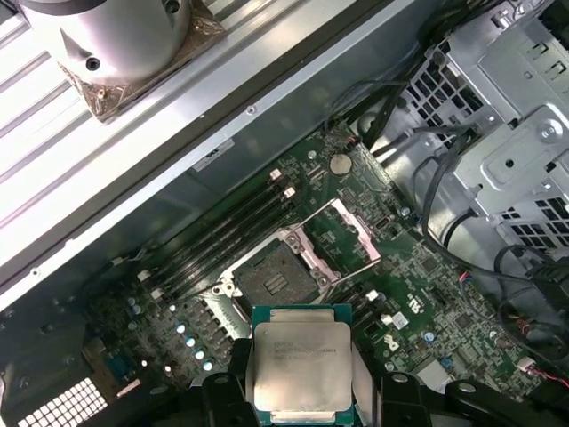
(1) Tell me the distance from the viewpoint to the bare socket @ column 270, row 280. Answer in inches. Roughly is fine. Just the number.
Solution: 13
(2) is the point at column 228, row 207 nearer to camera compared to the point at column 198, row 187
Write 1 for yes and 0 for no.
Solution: 0
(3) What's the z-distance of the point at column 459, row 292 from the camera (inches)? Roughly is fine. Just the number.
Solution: 13
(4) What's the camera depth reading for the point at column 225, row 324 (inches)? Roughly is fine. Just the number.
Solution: 13
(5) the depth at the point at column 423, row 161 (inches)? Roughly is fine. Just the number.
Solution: 13
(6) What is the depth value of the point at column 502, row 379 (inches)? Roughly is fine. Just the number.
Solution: 12
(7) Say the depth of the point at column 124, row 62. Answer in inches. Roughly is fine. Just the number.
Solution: 13
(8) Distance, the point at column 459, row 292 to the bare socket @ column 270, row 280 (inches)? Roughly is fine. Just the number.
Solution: 7
